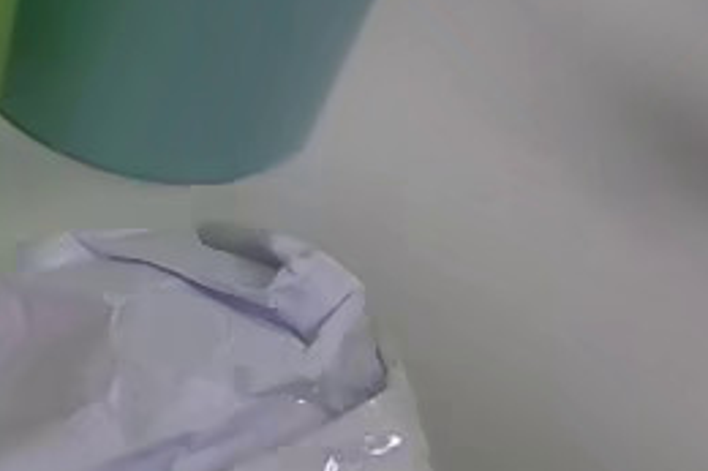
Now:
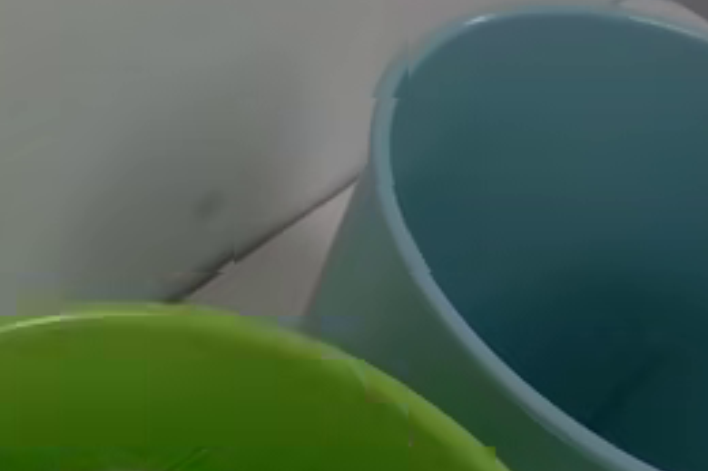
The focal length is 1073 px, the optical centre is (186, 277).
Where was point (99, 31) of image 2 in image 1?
out of view
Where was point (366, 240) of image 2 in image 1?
out of view
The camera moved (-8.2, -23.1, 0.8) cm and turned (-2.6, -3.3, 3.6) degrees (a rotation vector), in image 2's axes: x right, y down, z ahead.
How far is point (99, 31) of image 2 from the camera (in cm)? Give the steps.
Match in image 1: out of view, so can't triangulate
Estimated depth ≈ 33.4 cm
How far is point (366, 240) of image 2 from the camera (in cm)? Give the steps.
Match in image 1: out of view, so can't triangulate
Estimated depth ≈ 24.6 cm
